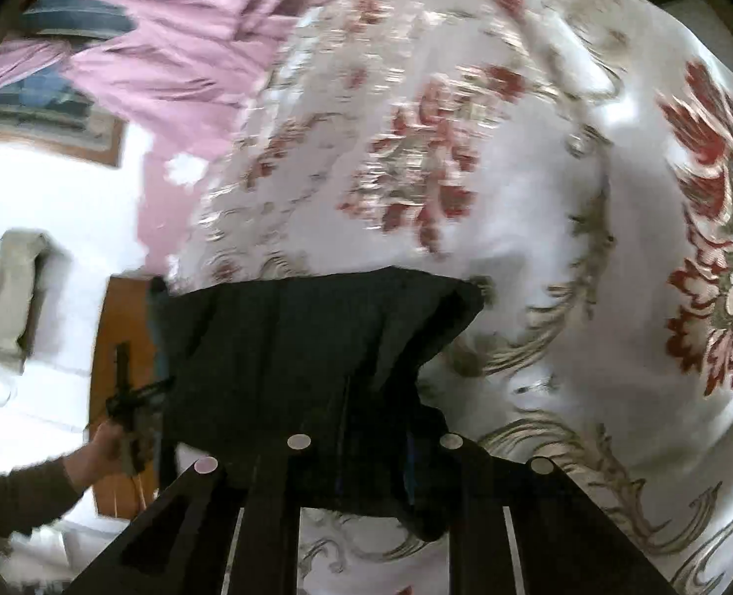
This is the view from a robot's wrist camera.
range to pixel (368,544) ... 12 centimeters.
brown wooden panel position in the image ... (119,315)
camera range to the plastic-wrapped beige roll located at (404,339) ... Not found.
pixel (469,364) range from camera ... 13 centimeters.
less depth (the bedspread located at (540,210) vs pixel (155,143)) ... The bedspread located at (540,210).
